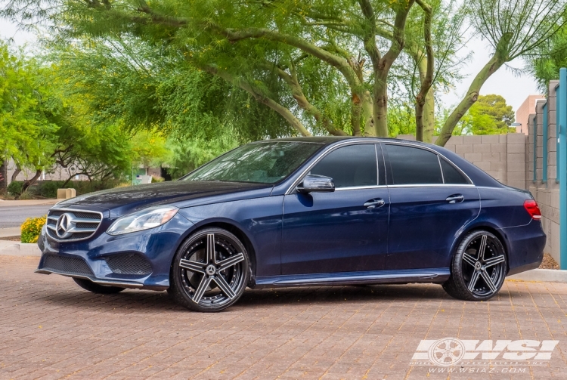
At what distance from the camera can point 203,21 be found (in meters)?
13.5

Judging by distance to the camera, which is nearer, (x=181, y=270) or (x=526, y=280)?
(x=181, y=270)

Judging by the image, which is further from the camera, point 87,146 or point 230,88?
point 87,146

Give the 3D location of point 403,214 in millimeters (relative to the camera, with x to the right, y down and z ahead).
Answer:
(1232, 257, 8891)

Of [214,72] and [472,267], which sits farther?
[214,72]

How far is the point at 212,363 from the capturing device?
227 inches

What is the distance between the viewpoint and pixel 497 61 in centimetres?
1497

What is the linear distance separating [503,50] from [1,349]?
35.0ft

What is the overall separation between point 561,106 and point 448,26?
150 inches

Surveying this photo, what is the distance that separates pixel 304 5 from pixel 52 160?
41.6 metres

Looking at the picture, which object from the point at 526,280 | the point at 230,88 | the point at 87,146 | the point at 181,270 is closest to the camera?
the point at 181,270

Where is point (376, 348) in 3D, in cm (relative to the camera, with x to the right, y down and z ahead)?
(68, 117, 639)

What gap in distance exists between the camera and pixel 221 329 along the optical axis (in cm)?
704

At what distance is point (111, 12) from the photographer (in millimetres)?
13586

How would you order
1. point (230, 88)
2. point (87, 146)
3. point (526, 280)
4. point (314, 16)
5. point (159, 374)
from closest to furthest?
point (159, 374) < point (526, 280) < point (314, 16) < point (230, 88) < point (87, 146)

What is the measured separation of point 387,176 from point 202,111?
458 inches

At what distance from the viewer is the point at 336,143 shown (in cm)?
886

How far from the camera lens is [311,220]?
830 centimetres

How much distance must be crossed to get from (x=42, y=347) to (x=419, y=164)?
4697mm

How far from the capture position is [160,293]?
9266 millimetres

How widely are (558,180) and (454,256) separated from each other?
5005 mm

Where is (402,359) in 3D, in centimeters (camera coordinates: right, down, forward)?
(83, 118, 602)

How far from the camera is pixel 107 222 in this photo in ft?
25.0
